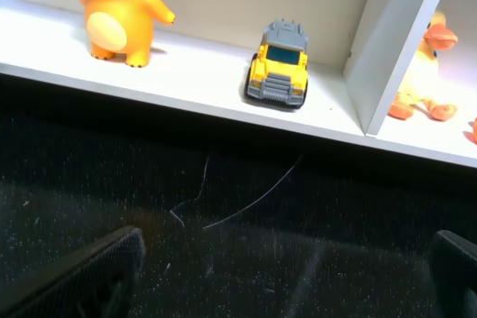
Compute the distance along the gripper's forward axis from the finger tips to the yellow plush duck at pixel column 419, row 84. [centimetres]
28.7cm
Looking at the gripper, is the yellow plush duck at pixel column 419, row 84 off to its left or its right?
right
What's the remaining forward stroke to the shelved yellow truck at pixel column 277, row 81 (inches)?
8.3in
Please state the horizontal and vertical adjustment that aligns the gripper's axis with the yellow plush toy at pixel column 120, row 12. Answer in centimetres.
left by 15.8cm / up by 7.3cm
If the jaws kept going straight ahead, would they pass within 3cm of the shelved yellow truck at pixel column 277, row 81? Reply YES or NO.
YES
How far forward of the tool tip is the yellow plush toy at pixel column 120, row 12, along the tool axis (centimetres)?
23.9cm
